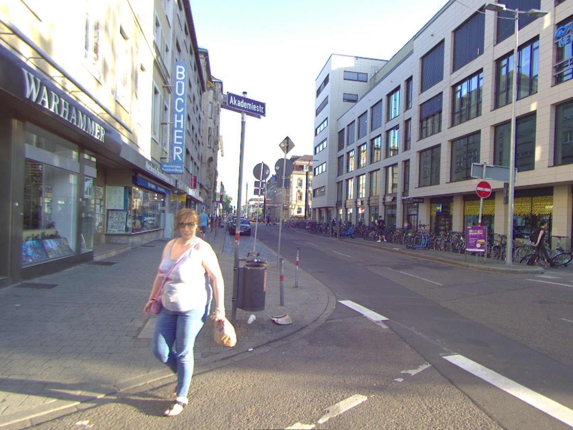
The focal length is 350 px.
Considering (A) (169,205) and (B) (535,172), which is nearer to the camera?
(B) (535,172)

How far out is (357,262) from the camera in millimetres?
12240

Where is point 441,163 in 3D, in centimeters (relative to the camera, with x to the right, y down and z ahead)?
(1313, -421, 2964)

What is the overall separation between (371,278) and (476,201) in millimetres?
22713

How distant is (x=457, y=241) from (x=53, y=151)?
16220 mm

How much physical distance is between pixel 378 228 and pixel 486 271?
13.2 metres

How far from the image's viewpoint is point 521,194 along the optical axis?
23303mm

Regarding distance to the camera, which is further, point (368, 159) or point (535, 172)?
point (368, 159)

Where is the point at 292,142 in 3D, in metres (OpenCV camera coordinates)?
(0.20, -2.16, 11.04)

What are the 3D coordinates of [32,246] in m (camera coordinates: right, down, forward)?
(-5.18, 0.62, 7.28)

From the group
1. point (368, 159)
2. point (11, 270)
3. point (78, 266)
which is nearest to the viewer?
point (11, 270)

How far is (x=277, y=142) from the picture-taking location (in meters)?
11.2

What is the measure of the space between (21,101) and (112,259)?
551 cm

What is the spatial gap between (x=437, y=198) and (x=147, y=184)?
26.4m

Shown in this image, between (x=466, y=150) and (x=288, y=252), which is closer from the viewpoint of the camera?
(x=288, y=252)

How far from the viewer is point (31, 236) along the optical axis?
7.72 m

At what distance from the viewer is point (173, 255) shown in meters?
2.87

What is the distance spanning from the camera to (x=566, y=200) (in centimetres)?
1994

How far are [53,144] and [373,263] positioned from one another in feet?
32.4

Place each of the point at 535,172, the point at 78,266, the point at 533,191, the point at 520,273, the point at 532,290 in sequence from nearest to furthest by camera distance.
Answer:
the point at 532,290 < the point at 78,266 < the point at 520,273 < the point at 535,172 < the point at 533,191

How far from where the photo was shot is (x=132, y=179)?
14274mm

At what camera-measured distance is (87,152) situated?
10251 millimetres

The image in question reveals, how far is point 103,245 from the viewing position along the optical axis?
11.9 meters
